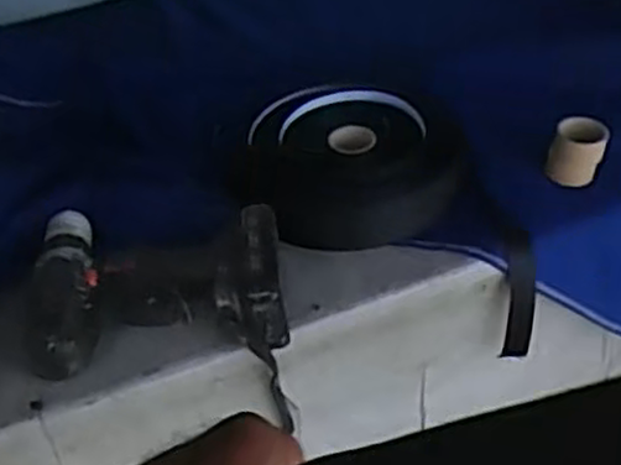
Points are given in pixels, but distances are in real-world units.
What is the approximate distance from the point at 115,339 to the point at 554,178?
437 mm

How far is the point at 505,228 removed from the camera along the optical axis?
2.587ft

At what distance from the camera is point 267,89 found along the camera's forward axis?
1006 millimetres

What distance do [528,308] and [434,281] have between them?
0.10 meters

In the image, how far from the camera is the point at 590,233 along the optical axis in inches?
33.79

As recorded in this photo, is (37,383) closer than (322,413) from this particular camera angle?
Yes

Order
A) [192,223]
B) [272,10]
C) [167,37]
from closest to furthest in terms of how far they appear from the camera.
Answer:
[192,223], [167,37], [272,10]

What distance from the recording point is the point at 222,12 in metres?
1.15

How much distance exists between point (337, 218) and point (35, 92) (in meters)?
0.32

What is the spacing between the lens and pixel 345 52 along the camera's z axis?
112.3cm

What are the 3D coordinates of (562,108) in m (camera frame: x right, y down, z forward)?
(0.248, -0.122, 0.873)

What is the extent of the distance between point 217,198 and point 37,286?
189 mm

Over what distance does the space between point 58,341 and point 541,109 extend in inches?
20.05

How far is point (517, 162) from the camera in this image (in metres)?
0.84

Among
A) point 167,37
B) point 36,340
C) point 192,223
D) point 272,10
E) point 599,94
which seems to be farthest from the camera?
point 272,10

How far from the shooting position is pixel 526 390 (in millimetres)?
908

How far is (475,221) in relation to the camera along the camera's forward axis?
2.643 feet

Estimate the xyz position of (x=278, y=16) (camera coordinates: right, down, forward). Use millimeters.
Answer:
(-42, -284, 1160)

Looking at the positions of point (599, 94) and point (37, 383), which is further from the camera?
point (599, 94)

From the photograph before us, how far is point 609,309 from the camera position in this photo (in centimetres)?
87.2

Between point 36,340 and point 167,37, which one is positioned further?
point 167,37

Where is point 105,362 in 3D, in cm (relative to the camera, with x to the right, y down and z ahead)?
(-16.6, 10.6, 70.5)

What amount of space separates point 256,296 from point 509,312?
0.26 m
